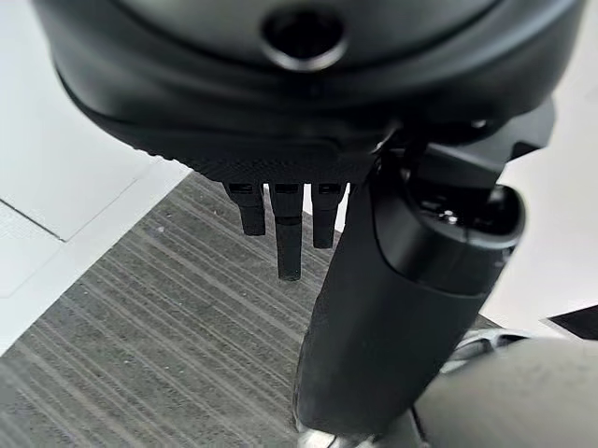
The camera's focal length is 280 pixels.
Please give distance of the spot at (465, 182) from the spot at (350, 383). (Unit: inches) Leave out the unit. 2.6
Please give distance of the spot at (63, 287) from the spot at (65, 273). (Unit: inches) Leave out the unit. 1.3
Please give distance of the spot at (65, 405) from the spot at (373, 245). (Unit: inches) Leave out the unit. 25.7
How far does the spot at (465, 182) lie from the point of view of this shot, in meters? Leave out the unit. 0.060
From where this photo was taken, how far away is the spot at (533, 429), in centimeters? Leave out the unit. 7.1
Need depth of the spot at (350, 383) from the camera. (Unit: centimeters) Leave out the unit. 8.8
